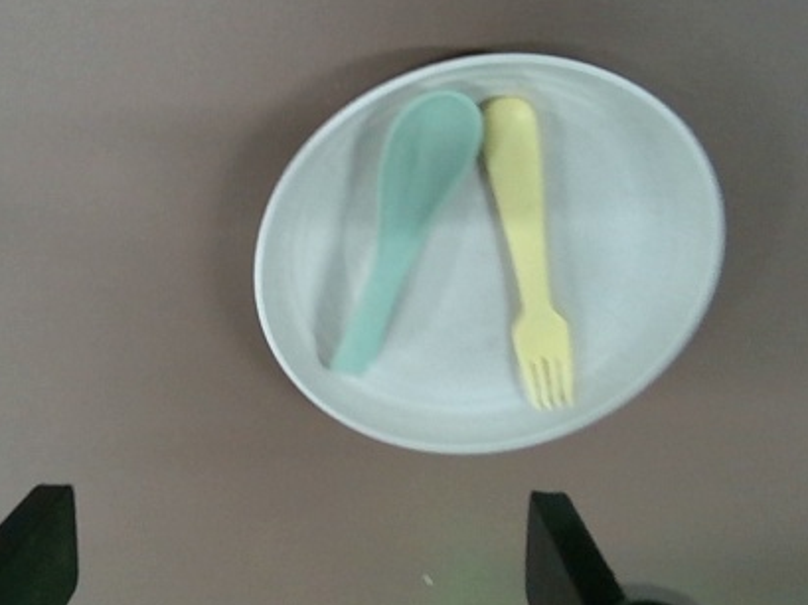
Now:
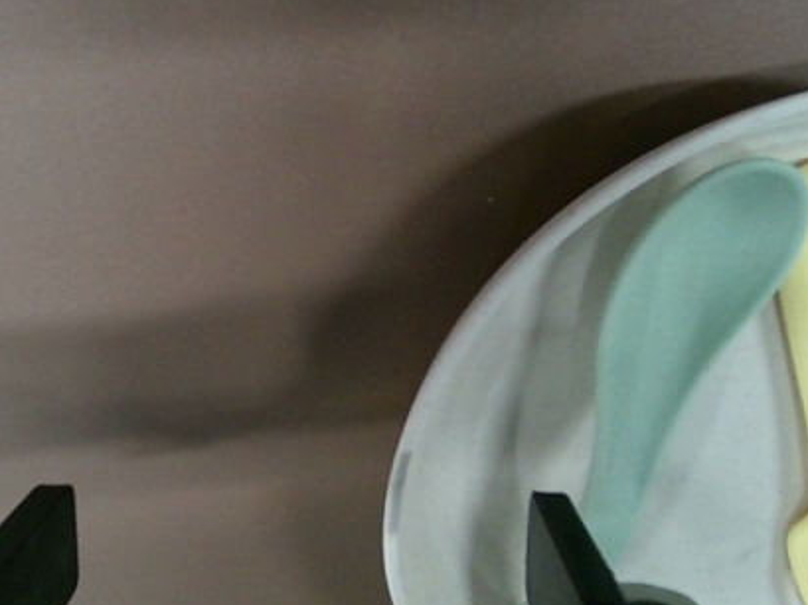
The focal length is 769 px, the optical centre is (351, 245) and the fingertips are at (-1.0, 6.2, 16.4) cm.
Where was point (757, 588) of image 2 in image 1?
[499, 367]
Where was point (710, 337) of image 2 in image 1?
[434, 193]
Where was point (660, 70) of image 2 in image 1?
[411, 33]
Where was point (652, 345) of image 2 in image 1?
[403, 193]
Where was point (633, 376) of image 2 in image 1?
[393, 211]
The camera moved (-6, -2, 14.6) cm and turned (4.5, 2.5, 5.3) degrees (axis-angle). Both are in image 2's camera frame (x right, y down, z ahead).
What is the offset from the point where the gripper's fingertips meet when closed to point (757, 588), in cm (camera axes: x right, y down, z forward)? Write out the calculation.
Match in image 1: (499, 367)
Lens distortion: small
Without the rotation = (499, 367) rotated by (-4.5, -2.5, -5.3) degrees = (480, 416)
Disparity in x = 480 - 757 = -277 px
Pixels from centre = 480 - 351 = 129 px
Depth = (focal length * move right - pixels from centre * move ahead) / disparity = (769 * (-6) - 129 * 14.6) / (-277) = (-4614 - 1883.4) / (-277) = -6497.4 / (-277) = 23.5 cm
Right of the camera ~ 12.6 cm
Down from the camera ~ 10.6 cm
Offset = (right, down, depth) - fingertips = (12.6, 10.6, 23.5) - (-1.0, 6.2, 16.4) = (13.6, 4.4, 7.1) cm
Would closing now pinch that exact spot? no
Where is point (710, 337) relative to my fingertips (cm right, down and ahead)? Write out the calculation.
Match in image 1: (434, 193)
Lens distortion: small
Without the rotation = (434, 193) rotated by (-4.5, -2.5, -5.3) degrees = (398, 248)
Disparity in x = 398 - 710 = -312 px
Pixels from centre = 398 - 351 = 47 px
Depth = (focal length * move right - pixels from centre * move ahead) / disparity = (769 * (-6) - 47 * 14.6) / (-312) = (-4614 - 686.2) / (-312) = -5300.2 / (-312) = 17.0 cm
Right of the camera = (x - centre x) * depth / focal length = (710 - 351) * 17.0 / 769 = 7.9 cm
Down from the camera = (y - centre y) * depth / focal length = (337 - 245) * 17.0 / 769 = 2.0 cm
Offset = (right, down, depth) - fingertips = (7.9, 2.0, 17.0) - (-1.0, 6.2, 16.4) = (8.9, -4.2, 0.6) cm
Would closing now pinch that exact spot? no
